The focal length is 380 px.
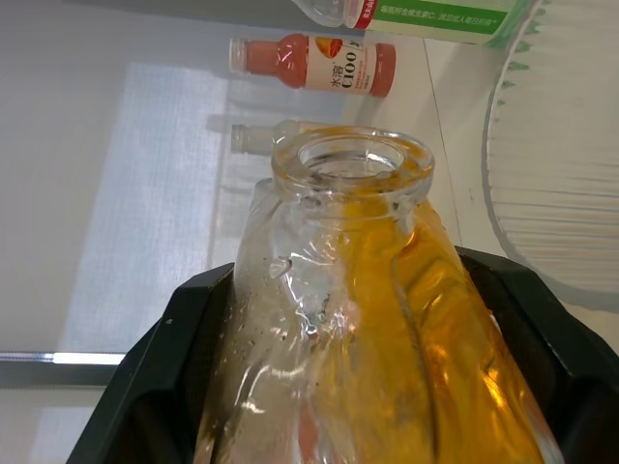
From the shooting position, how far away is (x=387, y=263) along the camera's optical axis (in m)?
0.075

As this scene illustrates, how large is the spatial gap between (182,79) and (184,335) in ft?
2.905

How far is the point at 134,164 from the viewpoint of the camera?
79.1 centimetres

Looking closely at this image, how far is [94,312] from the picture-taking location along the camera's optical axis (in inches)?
28.33

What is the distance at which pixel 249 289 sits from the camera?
0.253 feet

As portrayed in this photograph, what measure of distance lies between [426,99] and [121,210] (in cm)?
64.6

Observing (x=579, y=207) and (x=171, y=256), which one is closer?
(x=579, y=207)

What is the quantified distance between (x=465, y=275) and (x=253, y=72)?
0.455 m

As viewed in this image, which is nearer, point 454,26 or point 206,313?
point 206,313

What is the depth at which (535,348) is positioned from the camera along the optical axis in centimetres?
6.4

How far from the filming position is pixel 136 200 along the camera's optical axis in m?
0.782

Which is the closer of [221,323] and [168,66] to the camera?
[221,323]

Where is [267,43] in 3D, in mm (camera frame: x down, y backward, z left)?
(-227, -460, 50)

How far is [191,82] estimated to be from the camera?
0.842 metres

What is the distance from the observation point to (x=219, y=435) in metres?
0.063

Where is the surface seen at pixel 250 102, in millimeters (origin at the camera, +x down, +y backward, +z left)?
(-305, -907, 140)

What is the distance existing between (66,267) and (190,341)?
2.602 feet

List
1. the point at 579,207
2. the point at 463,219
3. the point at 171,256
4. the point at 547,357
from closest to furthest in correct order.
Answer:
the point at 547,357, the point at 579,207, the point at 463,219, the point at 171,256

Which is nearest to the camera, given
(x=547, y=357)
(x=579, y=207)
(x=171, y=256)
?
(x=547, y=357)

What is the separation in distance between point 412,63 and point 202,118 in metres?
0.585

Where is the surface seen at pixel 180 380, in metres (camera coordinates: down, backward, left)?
(0.024, -0.060, 0.020)

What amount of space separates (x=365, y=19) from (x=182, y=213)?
670 millimetres

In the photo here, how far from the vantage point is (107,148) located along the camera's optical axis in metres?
0.772
